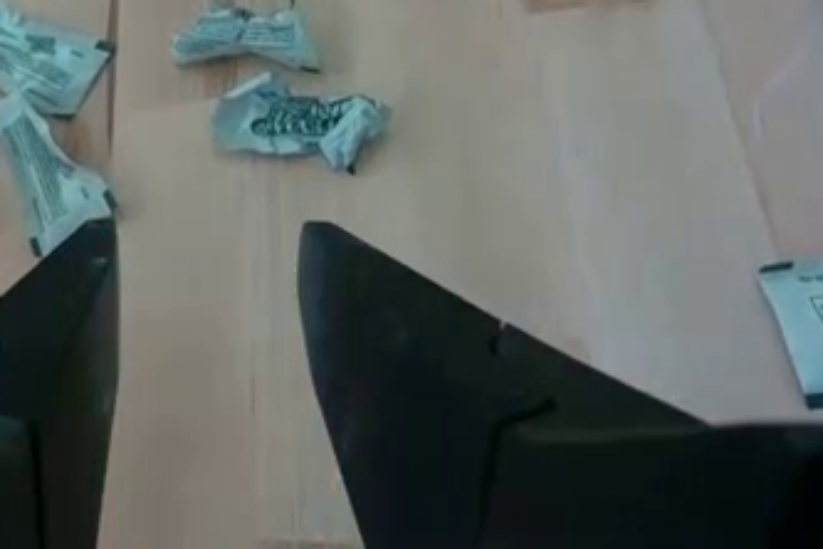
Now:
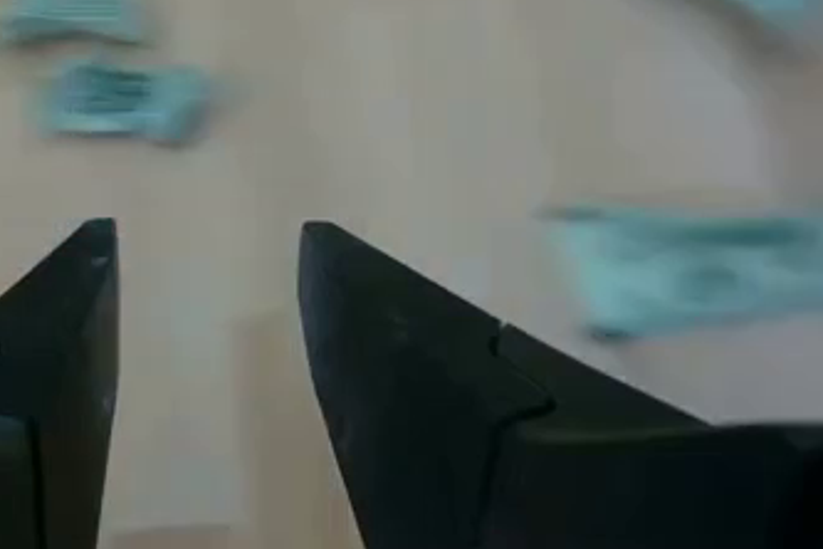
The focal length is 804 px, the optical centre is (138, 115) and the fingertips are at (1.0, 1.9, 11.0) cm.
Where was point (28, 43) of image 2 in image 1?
[204, 64]
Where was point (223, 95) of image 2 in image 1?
[398, 124]
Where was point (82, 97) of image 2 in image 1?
[255, 118]
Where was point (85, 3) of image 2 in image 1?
[260, 28]
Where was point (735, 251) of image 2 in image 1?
out of view
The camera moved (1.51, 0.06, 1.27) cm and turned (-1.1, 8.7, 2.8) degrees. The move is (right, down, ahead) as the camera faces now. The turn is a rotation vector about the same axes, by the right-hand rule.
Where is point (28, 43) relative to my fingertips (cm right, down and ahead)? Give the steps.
Match in image 1: (204, 64)
Lens distortion: small
Without the rotation = (204, 64) rotated by (1.1, -8.7, -2.8) degrees = (79, 48)
Disparity in x = 79 - 28 = 51 px
Pixels from centre = 79 - 138 = -59 px
Depth = (focal length * move right - pixels from centre * move ahead) / disparity = (804 * 1.51 - (-59) * 1.27) / 51 = (1214.04 - (-74.93)) / 51 = 1288.97 / 51 = 25.3 cm
Right of the camera = (x - centre x) * depth / focal length = (28 - 138) * 25.3 / 804 = -3.5 cm
Down from the camera = (y - centre y) * depth / focal length = (43 - 115) * 25.3 / 804 = -2.3 cm
Offset = (right, down, depth) - fingertips = (-3.5, -2.3, 25.3) - (1.0, 1.9, 11.0) = (-4.5, -4.2, 14.3) cm
Would the fingertips close on that exact spot? no
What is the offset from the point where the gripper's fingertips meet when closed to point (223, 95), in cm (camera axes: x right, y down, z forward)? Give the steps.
Match in image 1: (398, 124)
Lens distortion: small
Without the rotation = (398, 124) rotated by (1.1, -8.7, -2.8) degrees = (268, 99)
Disparity in x = 268 - 223 = 45 px
Pixels from centre = 268 - 138 = 130 px
Depth = (focal length * move right - pixels from centre * move ahead) / disparity = (804 * 1.51 - 130 * 1.27) / 45 = (1214.04 - 165.1) / 45 = 1048.94 / 45 = 23.3 cm
Right of the camera = (x - centre x) * depth / focal length = (223 - 138) * 23.3 / 804 = 2.5 cm
Down from the camera = (y - centre y) * depth / focal length = (95 - 115) * 23.3 / 804 = -0.6 cm
Offset = (right, down, depth) - fingertips = (2.5, -0.6, 23.3) - (1.0, 1.9, 11.0) = (1.5, -2.5, 12.3) cm
Would the fingertips close on that exact spot? no
